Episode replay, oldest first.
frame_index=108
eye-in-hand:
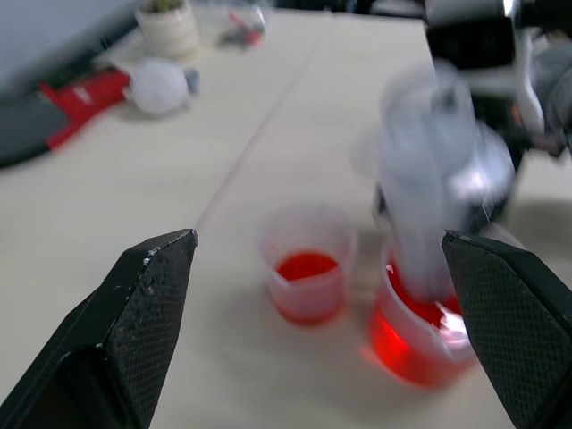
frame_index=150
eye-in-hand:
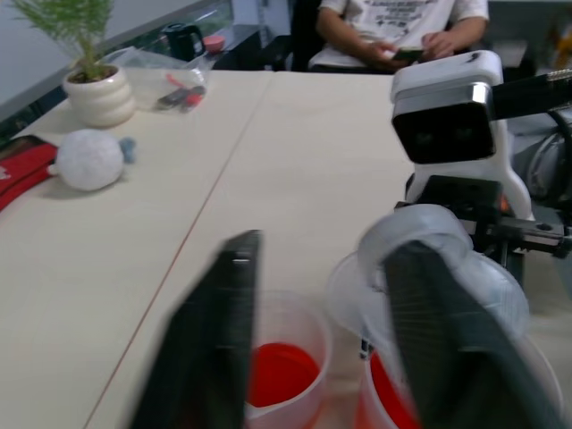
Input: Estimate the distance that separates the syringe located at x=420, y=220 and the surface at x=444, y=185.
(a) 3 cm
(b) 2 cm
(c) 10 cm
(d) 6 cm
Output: c
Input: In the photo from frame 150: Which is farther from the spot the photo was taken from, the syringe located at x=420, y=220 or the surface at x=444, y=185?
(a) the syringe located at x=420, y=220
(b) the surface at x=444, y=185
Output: b
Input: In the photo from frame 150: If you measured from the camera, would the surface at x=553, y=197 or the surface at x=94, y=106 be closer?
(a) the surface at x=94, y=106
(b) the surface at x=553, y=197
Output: b
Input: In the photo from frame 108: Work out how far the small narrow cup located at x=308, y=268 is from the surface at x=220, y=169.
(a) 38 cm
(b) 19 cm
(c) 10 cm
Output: b
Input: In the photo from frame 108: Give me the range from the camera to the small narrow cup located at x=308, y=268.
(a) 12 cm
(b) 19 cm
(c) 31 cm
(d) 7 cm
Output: c
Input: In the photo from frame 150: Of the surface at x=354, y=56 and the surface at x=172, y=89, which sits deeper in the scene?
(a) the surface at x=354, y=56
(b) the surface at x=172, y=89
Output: a
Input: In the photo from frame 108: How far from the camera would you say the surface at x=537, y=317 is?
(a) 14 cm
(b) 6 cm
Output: b
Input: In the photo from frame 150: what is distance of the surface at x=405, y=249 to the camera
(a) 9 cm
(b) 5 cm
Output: a
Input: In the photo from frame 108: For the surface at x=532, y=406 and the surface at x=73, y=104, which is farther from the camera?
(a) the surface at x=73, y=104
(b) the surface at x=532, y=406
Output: a
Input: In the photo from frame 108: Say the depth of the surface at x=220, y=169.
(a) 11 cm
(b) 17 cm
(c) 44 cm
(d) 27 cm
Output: c
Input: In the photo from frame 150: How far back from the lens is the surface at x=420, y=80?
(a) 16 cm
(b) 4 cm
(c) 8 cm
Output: a
